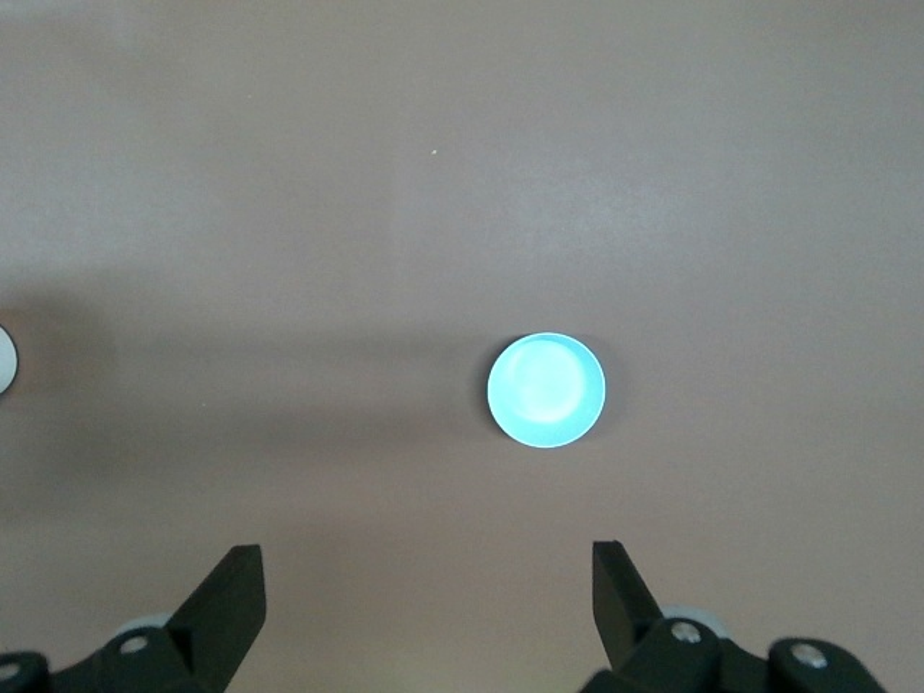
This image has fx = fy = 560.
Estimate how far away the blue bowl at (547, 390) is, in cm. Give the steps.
Real span ~ 12.4 cm
Opposite edges: (487, 390), (605, 390)
Apparent span = 605 - 487 = 118 px
Distance from the camera = focal length * real span / apparent span = 560 * 12.4 / 118 = 58.8 cm
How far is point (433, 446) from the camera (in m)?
0.633
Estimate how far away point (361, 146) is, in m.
0.590
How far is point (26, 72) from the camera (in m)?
0.593
